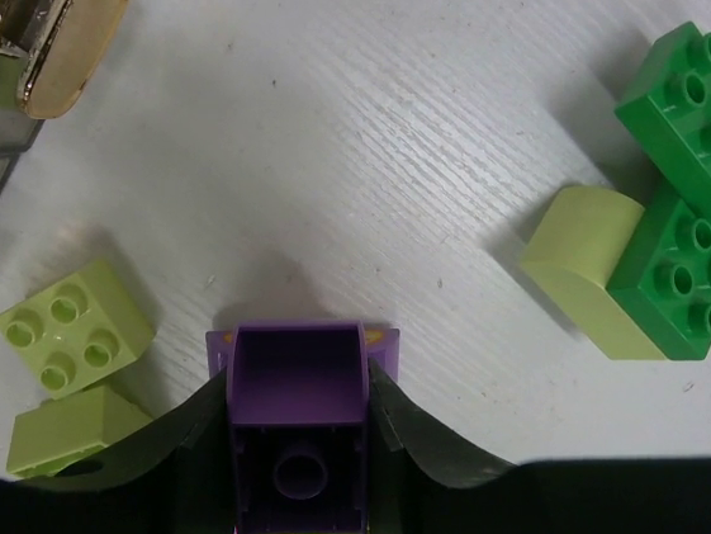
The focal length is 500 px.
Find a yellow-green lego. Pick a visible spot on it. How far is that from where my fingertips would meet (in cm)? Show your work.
Where the fingertips would meet: pixel (304, 370), depth: about 14.9 cm
Yellow-green lego: pixel (574, 251), depth: about 13.8 cm
Forward = object depth - fingertip depth = 13.8 - 14.9 = -1.1 cm
Right of the fingertips: about 7.5 cm
Down from the fingertips: about -3.4 cm
Straight-line distance = sqrt(forward^2 + right^2 + down^2) = sqrt((-1.1)^2 + 7.5^2 + (-3.4)^2) = 8.3 cm
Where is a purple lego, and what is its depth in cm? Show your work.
Pixel: (298, 381)
Edge pixels: (302, 322), (302, 533)
Span in pixels = 533 - 322 = 211 px
Actual span: about 5.2 cm
Depth = focal length * actual span / span in pixels = 500 * 5.2 / 211 = 12.3 cm
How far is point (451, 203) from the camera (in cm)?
15.7
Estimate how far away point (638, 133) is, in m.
0.128
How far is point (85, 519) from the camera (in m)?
0.048
